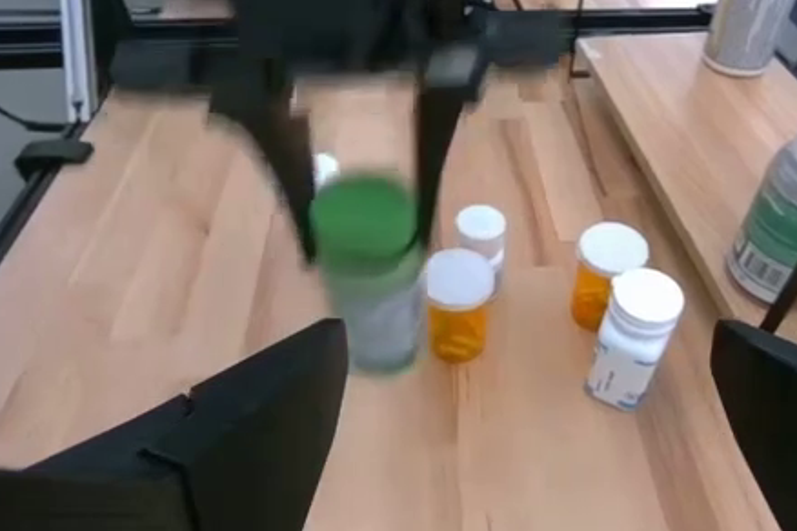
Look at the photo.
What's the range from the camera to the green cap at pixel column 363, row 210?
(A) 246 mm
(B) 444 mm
A
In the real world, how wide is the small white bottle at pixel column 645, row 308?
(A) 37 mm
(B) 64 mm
A
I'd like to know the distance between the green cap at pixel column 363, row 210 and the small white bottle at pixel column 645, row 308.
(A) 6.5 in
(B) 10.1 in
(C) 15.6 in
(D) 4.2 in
A
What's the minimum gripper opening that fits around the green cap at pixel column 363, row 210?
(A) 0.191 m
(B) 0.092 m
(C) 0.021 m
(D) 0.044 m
D
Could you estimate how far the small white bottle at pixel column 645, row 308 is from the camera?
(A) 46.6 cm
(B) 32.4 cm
B
